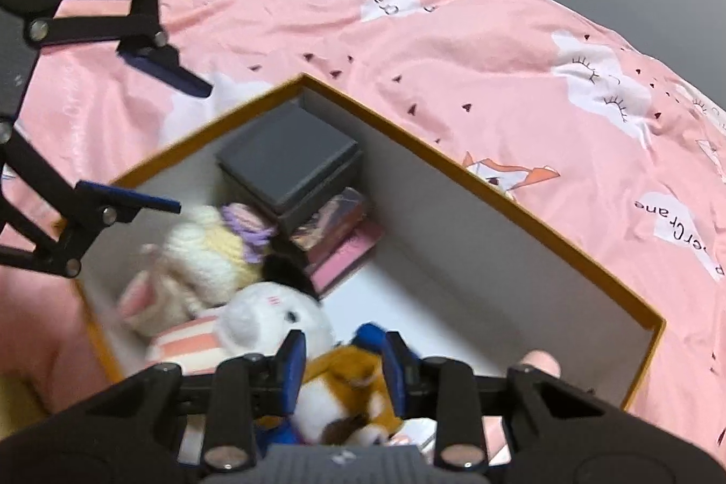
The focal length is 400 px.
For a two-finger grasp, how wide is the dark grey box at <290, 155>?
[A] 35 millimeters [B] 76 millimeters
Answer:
B
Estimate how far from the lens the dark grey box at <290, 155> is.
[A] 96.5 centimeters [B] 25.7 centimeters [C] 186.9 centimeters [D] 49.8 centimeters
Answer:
B
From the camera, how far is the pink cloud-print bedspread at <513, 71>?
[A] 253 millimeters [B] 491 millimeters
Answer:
B
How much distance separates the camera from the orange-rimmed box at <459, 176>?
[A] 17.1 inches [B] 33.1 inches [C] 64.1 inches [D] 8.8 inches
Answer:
D
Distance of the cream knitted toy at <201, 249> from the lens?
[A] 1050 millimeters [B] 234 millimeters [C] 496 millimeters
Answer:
B
